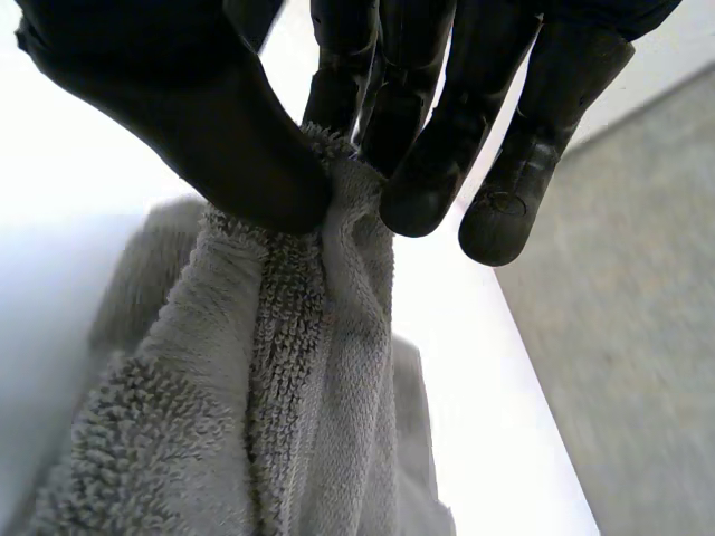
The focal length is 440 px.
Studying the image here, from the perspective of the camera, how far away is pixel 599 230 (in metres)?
0.689

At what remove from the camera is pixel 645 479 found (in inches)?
20.38

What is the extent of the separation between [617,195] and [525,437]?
42.0cm

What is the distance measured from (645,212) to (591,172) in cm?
12.3

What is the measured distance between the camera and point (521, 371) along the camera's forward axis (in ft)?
2.026

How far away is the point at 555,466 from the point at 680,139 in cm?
52.2

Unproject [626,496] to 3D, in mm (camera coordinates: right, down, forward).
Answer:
(327, 279, 523)

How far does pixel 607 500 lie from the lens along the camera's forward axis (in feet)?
1.750

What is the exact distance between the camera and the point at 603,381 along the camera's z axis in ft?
1.942

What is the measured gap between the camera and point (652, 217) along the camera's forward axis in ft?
2.104

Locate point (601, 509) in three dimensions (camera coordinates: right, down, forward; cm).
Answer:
(30.3, 30.0, 53.2)

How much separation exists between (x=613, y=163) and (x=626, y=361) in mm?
333

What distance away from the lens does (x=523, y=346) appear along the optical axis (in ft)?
2.225

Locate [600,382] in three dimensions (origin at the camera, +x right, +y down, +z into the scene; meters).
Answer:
(0.335, 0.161, 0.593)

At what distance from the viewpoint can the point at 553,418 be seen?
61.0cm

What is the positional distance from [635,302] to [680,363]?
9.8cm

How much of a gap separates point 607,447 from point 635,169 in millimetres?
426

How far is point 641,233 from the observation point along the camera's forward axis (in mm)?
642
